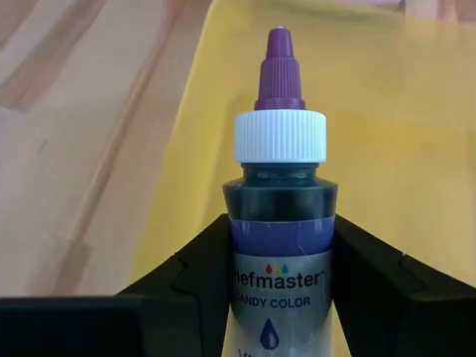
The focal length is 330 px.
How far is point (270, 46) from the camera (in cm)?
9.5
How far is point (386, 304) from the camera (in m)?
0.067
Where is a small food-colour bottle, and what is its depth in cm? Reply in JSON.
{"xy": [281, 188], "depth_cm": 8.2}
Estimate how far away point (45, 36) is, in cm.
21.6
